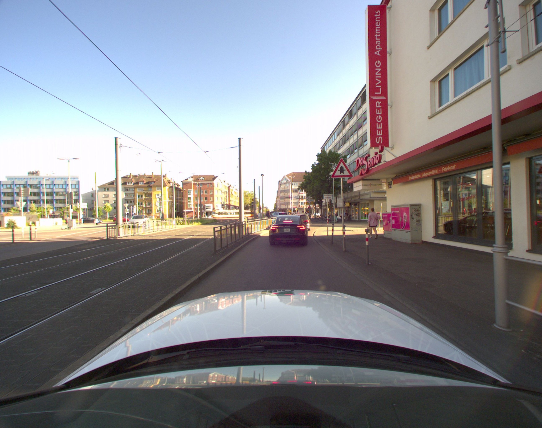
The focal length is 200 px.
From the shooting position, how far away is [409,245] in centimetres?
831

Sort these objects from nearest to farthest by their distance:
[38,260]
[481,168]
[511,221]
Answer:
[511,221]
[481,168]
[38,260]

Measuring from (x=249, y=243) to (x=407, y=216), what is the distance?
7351 mm

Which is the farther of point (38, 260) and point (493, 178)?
point (38, 260)

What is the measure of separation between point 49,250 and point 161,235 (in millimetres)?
5765

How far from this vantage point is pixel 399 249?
25.2ft

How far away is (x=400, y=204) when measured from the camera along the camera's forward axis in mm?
9465

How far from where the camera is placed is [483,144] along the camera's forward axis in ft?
19.3

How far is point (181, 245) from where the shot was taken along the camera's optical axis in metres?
9.40

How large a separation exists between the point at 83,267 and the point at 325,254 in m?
7.47

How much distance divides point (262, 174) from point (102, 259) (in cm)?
1220

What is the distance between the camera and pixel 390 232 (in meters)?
10.7

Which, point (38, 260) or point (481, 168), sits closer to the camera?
point (481, 168)

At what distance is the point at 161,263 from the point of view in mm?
6052

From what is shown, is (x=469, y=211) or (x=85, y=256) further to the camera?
(x=469, y=211)

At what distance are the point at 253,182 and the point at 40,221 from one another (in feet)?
145

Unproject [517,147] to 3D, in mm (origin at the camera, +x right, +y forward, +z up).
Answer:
(5985, 4998, 1596)

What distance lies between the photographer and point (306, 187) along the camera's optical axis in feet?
134

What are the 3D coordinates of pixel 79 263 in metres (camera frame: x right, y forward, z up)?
(-5.94, 6.16, -1.52)

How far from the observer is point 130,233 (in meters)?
13.7

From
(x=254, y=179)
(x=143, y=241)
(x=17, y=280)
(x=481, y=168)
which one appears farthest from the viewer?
(x=254, y=179)

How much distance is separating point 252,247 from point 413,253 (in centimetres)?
609

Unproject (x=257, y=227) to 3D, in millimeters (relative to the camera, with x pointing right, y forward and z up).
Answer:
(-1268, 14699, -1029)
